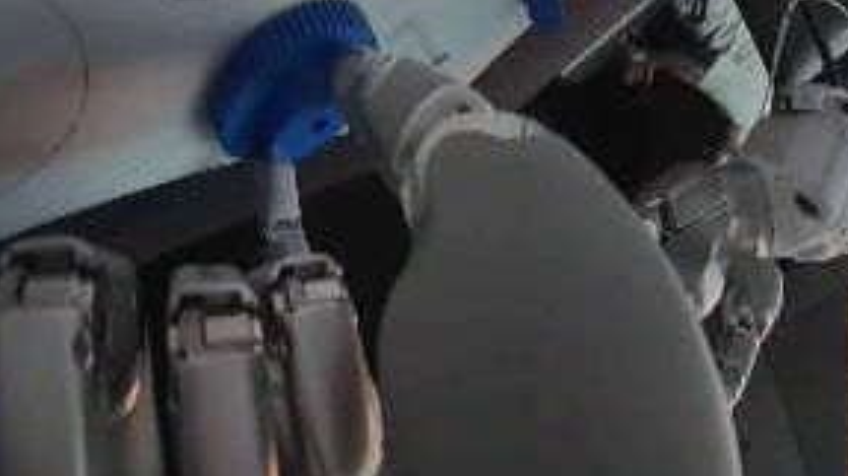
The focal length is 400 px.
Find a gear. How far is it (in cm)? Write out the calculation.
Location: (291, 84)
Edges: (217, 138), (371, 28)
Apparent size = sqrt((371 - 217)^2 + (138 - 28)^2) = 189 px
True size: about 5.7 cm
Distance from the camera = focal length * true size / apparent size = 400 * 5.7 / 189 = 12.1 cm
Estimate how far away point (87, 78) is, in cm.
7.5
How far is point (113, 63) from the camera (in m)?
0.078
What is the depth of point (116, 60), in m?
0.078
